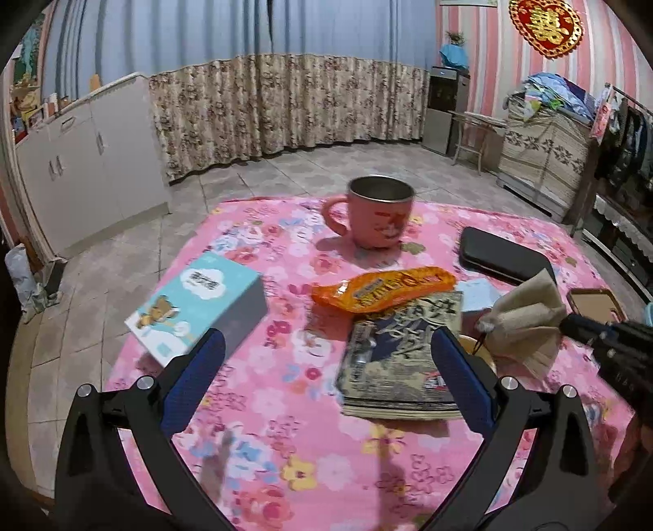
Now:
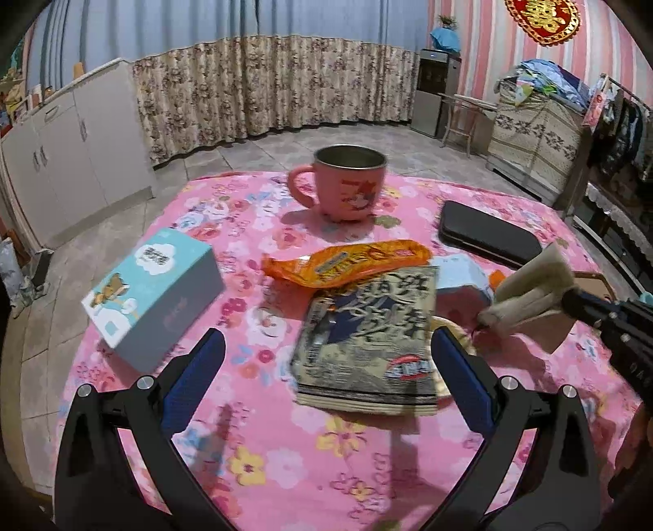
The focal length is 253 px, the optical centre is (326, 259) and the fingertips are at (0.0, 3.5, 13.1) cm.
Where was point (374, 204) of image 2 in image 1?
[402, 233]
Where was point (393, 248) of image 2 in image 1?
[422, 275]
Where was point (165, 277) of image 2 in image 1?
[217, 302]
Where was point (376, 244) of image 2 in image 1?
[407, 271]
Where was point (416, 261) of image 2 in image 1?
[443, 286]
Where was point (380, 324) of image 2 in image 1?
[416, 344]
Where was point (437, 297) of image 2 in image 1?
[463, 319]
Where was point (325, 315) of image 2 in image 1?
[368, 337]
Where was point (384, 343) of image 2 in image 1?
[421, 359]
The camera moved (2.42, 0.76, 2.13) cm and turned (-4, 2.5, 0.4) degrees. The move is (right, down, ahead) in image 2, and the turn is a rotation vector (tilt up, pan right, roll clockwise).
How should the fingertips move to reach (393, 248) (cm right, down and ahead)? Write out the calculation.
Match in image 1: (422, 275)
Lens distortion: too large to triangulate
Depth by eye ≈ 21.3 cm
Right of the camera ≈ 5.8 cm
Down from the camera ≈ -0.9 cm
Offset = (right, down, depth) − fingertips = (5.8, -0.9, 21.3) − (0.0, 3.5, 13.1) = (5.8, -4.4, 8.2) cm
Between the fingers? no
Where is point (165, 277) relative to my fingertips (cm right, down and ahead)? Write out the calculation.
Match in image 1: (217, 302)
Lens distortion: too large to triangulate
Depth by eye ≈ 14.9 cm
Right of the camera ≈ -11.2 cm
Down from the camera ≈ 1.2 cm
Offset = (right, down, depth) − fingertips = (-11.2, 1.2, 14.9) − (0.0, 3.5, 13.1) = (-11.2, -2.3, 1.8) cm
Between the fingers? no
